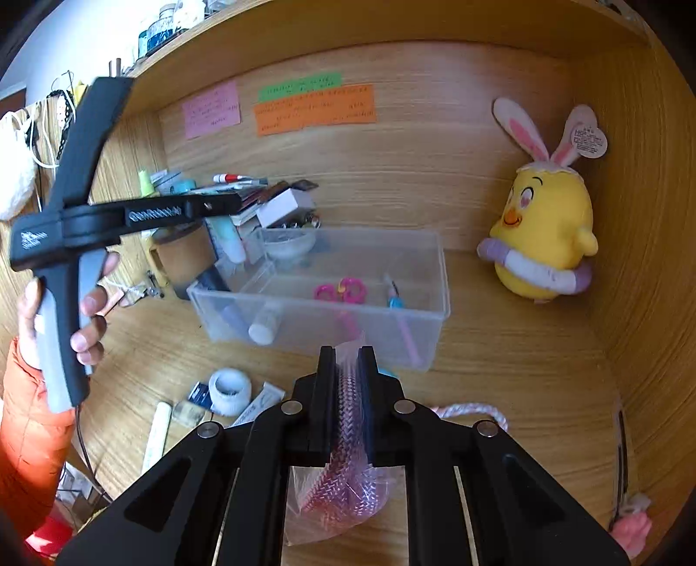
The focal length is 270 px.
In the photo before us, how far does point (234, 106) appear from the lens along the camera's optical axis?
14.81 inches

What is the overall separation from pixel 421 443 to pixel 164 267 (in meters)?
0.420

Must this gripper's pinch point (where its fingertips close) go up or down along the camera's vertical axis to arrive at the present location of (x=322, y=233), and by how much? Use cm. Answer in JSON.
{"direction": "up", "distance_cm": 11.1}

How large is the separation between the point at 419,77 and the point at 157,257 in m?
0.509

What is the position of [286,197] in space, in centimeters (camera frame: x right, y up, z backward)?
(-8.6, 13.8, -38.5)

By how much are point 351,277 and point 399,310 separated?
0.556ft

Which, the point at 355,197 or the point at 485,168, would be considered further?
the point at 355,197

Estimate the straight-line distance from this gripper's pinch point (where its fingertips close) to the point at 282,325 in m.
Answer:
0.134

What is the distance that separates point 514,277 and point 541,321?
0.069 meters

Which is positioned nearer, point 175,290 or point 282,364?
point 282,364

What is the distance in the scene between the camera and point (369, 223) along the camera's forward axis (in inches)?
17.53

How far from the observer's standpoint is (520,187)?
26.2cm

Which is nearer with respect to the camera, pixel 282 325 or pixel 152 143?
pixel 282 325

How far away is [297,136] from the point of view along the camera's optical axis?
39.1 centimetres

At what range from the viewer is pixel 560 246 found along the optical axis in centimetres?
21.8

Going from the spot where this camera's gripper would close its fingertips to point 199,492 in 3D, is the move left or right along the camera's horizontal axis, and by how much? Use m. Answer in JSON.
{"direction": "left", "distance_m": 0.033}

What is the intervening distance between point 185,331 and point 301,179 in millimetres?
307

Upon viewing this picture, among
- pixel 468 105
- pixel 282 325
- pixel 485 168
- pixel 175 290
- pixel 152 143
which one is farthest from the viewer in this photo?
pixel 152 143

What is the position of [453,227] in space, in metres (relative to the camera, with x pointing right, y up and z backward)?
(0.180, 0.101, -0.407)

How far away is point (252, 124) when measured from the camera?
39.2 centimetres

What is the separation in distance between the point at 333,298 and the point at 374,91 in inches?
12.25

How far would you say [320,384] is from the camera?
0.293 feet

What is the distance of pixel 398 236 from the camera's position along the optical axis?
1.079ft

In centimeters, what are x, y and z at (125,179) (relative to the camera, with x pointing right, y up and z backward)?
(-43.9, 22.1, -37.3)

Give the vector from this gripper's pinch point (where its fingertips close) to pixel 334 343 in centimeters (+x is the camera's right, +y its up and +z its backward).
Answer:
(-1.0, -1.4, -11.8)

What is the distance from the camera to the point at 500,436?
0.188 ft

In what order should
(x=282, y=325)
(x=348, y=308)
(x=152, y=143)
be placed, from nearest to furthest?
(x=348, y=308) → (x=282, y=325) → (x=152, y=143)
